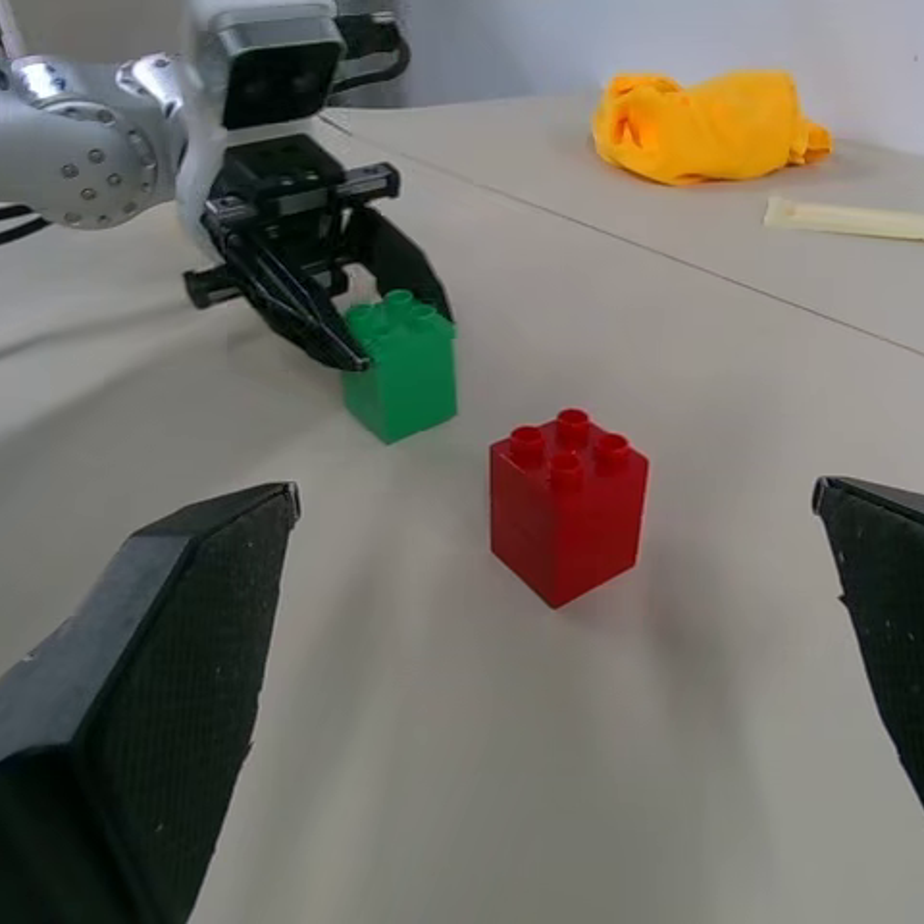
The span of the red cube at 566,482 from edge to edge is 44 mm.
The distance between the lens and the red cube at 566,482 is 201 mm.
